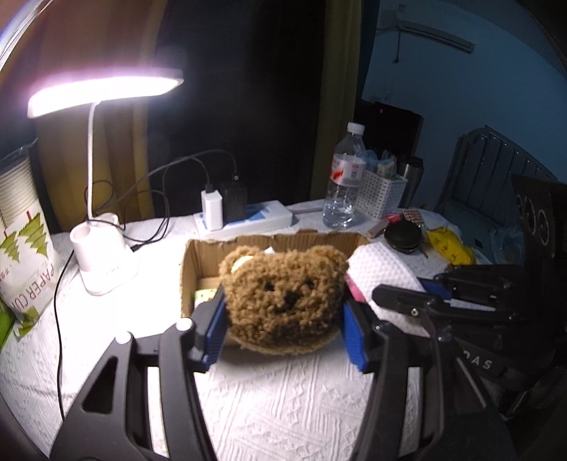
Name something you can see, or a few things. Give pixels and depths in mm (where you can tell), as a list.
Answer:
- water bottle [342,177]
- round case [402,236]: 395 mm
- desk lamp [103,262]: 247 mm
- table cover [284,408]: 161 mm
- perforated basket [381,192]: 469 mm
- paper cup pack [25,262]

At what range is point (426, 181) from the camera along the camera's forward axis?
1726mm

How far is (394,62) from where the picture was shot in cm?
141.2

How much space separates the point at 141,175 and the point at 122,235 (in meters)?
0.205

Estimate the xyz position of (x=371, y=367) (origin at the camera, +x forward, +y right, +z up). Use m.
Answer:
(0.062, 0.032, -0.050)

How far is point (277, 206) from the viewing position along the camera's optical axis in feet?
1.496

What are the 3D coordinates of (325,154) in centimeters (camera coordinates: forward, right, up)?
(97.6, 21.0, 35.3)

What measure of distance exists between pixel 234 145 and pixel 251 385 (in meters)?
0.747

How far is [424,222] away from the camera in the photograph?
1.533ft

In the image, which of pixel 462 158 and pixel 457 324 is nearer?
pixel 457 324

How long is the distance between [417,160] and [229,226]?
53.0 cm

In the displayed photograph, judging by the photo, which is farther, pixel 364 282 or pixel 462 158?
pixel 462 158

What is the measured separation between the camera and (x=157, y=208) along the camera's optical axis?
0.543 m

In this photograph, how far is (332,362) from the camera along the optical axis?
0.211 meters

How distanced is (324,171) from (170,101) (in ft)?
2.490

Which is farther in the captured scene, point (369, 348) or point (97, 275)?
point (97, 275)

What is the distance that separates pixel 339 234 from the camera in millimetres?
319

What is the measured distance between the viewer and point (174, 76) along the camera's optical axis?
0.147m
